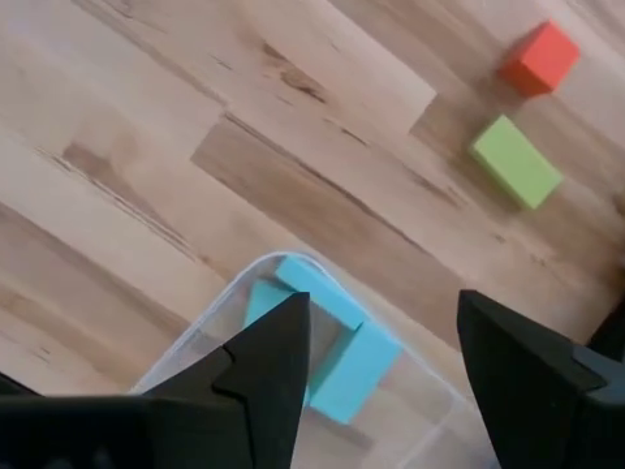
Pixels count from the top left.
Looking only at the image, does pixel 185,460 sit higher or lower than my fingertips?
Pixel 185,460 is lower in the image.
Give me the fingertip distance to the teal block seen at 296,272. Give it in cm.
Distance is 15.8 cm.
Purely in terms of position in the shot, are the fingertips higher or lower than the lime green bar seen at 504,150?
The fingertips are lower in the shot.
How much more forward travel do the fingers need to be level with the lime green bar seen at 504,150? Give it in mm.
Around 180 mm forward.
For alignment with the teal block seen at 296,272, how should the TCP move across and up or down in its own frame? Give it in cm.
It's 4.4 cm left and 5.7 cm down.
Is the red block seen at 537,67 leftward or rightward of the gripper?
Right, that's it.
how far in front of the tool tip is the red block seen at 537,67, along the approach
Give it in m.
Still 0.177 m.
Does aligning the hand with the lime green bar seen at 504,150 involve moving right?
yes
